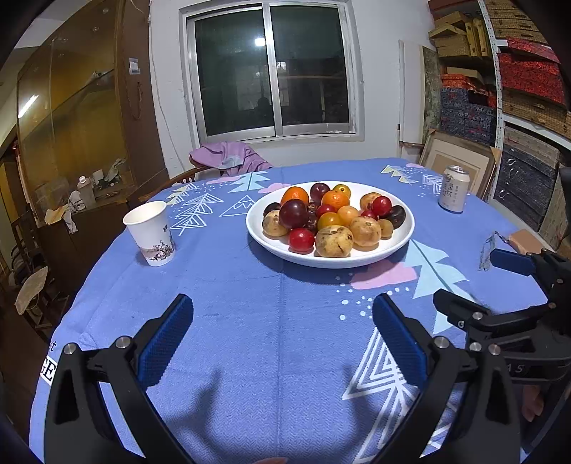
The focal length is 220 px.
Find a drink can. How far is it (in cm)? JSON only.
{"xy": [455, 177], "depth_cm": 32.7}
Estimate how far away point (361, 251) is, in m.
0.277
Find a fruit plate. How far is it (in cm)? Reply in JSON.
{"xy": [314, 258], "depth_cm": 22.9}
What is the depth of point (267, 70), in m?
1.183
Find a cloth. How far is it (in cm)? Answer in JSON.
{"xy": [282, 364], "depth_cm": 16.8}
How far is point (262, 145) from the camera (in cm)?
136.7
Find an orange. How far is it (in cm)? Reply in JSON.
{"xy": [294, 192], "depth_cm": 32.9}
